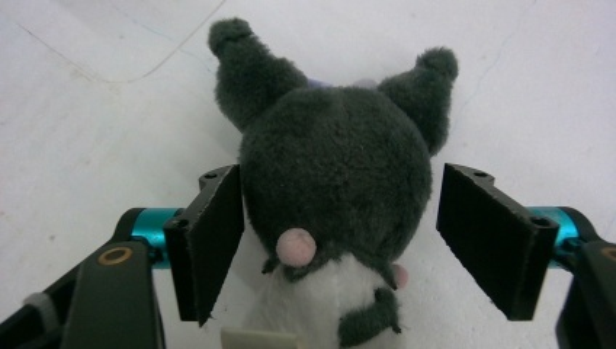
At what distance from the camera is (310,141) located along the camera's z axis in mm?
85

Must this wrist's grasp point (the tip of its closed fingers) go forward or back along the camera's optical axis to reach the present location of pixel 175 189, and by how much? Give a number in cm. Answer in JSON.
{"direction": "forward", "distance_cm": 2.4}

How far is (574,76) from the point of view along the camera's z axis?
0.143 m

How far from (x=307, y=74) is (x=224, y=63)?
0.050 m

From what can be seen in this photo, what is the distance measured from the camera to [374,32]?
0.153 m

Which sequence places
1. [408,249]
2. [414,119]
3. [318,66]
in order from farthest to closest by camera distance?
[318,66] > [408,249] > [414,119]

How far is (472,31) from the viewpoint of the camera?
15.1cm

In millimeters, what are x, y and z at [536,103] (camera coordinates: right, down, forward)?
(103, -32, 140)

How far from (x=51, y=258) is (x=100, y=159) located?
45 millimetres

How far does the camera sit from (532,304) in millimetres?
68

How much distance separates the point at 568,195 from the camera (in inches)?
5.11

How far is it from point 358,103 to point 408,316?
84 millimetres

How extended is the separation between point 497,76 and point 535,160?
42 mm

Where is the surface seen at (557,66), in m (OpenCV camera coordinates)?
(0.116, -0.050, 0.145)

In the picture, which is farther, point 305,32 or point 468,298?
point 305,32

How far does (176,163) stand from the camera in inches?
5.49

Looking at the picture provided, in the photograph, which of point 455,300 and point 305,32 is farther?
point 305,32

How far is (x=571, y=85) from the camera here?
14.2cm

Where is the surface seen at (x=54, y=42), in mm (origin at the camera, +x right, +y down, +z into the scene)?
(-128, -67, 158)

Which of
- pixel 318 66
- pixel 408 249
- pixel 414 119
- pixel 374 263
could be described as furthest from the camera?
pixel 318 66

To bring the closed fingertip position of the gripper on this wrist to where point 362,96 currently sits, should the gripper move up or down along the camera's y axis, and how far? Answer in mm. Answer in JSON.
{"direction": "up", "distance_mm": 30}

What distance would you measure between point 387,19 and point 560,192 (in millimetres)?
109

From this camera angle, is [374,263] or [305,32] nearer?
[374,263]

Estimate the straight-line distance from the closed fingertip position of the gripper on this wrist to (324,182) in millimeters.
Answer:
31

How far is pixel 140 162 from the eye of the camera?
14.0 cm

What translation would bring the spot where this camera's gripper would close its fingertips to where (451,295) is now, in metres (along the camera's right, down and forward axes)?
(0.047, 0.039, 0.010)
